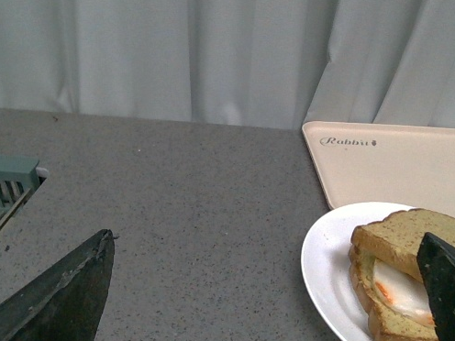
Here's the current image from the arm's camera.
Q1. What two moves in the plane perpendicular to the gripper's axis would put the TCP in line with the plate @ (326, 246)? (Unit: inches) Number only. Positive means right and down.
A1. (+3.6, +7.5)

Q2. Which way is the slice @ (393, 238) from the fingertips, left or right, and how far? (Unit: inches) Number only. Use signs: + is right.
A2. +5.4

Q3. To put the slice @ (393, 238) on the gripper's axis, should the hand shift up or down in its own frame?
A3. down

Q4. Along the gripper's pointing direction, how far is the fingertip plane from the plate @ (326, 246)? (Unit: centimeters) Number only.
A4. 21.9

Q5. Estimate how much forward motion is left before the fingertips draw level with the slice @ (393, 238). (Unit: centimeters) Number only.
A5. 17.7

